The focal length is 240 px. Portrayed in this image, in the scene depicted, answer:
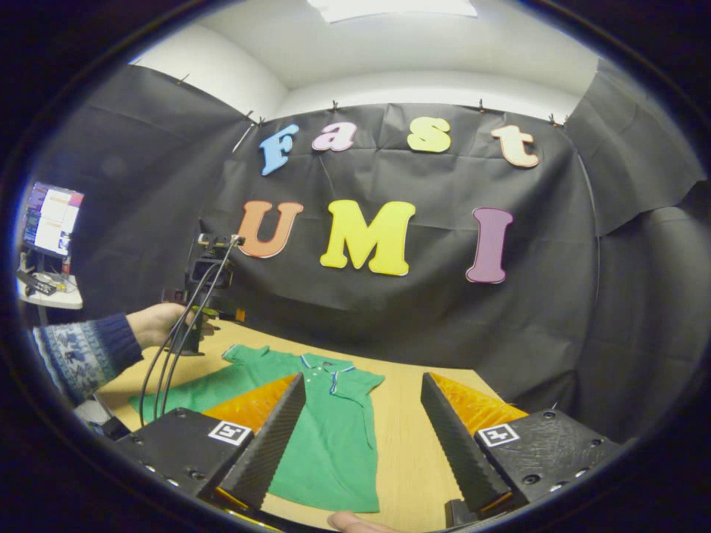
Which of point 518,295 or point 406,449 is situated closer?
point 406,449

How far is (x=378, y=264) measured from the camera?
0.86 meters

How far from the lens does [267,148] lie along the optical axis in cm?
111.6

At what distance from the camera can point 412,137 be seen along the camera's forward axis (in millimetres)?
902

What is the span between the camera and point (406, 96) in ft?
3.18

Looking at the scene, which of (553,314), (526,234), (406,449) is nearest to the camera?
(406,449)

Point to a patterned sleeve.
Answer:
[86, 352]

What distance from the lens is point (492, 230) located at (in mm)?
735

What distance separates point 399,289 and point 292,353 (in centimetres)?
45.0

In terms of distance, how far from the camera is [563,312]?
0.57m

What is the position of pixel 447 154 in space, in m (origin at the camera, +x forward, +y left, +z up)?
(0.845, -0.385, 0.548)

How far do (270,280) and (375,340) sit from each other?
0.51 metres

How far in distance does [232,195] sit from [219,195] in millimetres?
85

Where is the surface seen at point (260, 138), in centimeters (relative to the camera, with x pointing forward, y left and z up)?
(115.2, 58.8, 88.3)

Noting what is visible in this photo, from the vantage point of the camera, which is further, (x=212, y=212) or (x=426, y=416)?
(x=212, y=212)

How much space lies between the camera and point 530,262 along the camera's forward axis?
0.68 meters

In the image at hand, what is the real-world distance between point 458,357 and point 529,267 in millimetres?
462

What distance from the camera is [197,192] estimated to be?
950 mm
